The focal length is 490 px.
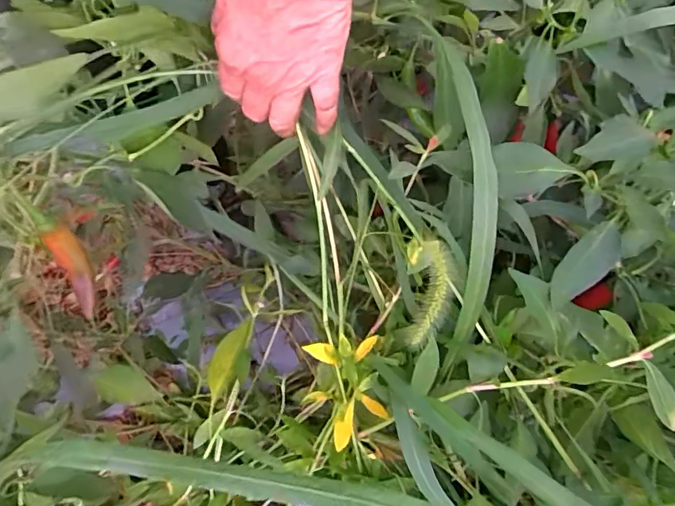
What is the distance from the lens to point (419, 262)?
383 millimetres

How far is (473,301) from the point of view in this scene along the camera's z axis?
33.6cm

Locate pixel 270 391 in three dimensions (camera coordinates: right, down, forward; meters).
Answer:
(-0.073, 0.152, 0.545)

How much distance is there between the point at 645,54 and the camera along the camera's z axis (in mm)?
339

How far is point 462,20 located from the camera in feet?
1.259

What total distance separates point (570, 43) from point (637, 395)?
23.0cm

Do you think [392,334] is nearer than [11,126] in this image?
No

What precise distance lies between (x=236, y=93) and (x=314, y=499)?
0.276 metres

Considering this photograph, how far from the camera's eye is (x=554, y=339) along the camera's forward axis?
318mm

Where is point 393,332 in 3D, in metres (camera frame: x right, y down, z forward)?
(0.049, 0.069, 0.419)

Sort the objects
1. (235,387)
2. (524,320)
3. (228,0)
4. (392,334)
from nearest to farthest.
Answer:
(228,0)
(524,320)
(392,334)
(235,387)

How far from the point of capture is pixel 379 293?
0.427 metres

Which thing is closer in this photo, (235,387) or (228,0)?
(228,0)

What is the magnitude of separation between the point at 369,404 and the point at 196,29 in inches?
12.32

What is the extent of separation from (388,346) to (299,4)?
26.9cm

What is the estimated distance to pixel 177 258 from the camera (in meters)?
0.825

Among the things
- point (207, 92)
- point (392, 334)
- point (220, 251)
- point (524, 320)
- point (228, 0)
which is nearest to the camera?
point (228, 0)

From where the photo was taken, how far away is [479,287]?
0.329m

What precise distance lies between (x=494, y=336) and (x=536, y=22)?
0.243 meters

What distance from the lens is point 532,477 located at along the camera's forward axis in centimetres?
27.4

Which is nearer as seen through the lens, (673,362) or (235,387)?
(673,362)

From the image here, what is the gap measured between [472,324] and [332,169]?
0.156m

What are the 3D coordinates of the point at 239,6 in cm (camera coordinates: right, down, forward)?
(-5.9, -14.8, 29.8)
